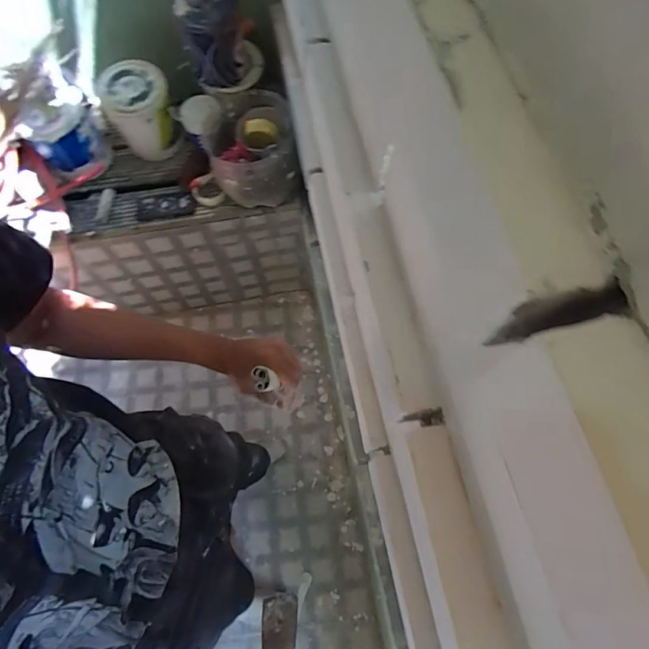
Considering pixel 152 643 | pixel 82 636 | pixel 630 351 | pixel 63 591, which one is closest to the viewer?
pixel 630 351

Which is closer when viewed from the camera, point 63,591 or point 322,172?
point 63,591

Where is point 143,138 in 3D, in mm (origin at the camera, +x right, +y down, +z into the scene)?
(-502, -516, 1143)

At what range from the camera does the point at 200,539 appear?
513mm

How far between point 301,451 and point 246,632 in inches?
22.07

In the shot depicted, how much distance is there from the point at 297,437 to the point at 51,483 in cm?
120.6

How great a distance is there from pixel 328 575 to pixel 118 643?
1.106 meters

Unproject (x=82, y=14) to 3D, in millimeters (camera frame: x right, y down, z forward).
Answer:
(-613, -785, 1043)

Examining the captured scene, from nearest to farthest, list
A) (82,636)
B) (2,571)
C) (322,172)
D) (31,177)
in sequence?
1. (2,571)
2. (82,636)
3. (322,172)
4. (31,177)

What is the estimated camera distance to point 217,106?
1113mm

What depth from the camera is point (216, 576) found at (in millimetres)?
597

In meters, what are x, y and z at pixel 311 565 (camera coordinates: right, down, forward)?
(-0.043, 0.787, 1.347)

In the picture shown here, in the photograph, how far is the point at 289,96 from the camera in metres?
1.035

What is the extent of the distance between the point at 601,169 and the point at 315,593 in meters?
1.482

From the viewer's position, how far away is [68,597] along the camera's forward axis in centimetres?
30.3

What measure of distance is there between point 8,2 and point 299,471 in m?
1.512

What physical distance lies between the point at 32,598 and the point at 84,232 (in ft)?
3.512

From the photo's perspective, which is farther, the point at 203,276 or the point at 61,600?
the point at 203,276

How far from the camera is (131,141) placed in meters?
1.165

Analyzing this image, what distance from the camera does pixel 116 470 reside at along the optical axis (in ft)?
1.362

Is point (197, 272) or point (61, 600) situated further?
point (197, 272)

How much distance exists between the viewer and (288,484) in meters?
1.422

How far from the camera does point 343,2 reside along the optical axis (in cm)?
81.3
